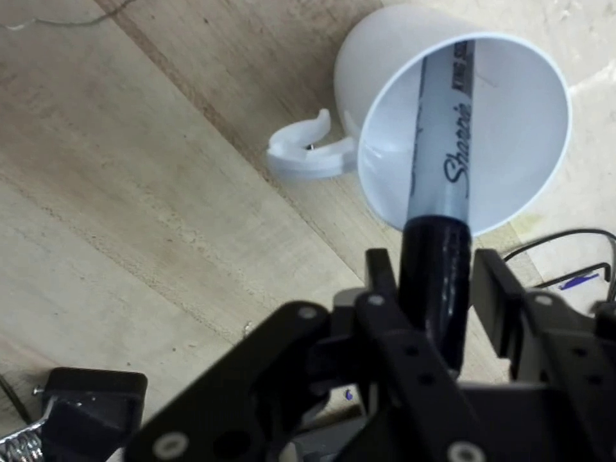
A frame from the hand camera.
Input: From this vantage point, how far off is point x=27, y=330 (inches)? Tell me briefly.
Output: The camera is separated from point x=27, y=330 by 11.0 in.
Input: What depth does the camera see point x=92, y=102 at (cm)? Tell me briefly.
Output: Point x=92, y=102 is at a depth of 21.2 cm.
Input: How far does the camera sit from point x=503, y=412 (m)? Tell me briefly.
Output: Point x=503, y=412 is at a depth of 0.086 m.
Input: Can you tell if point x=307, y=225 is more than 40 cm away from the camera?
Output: No
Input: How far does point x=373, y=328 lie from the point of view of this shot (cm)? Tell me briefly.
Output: The estimated depth of point x=373, y=328 from the camera is 11.0 cm.
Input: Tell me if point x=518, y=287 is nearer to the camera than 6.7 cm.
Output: No
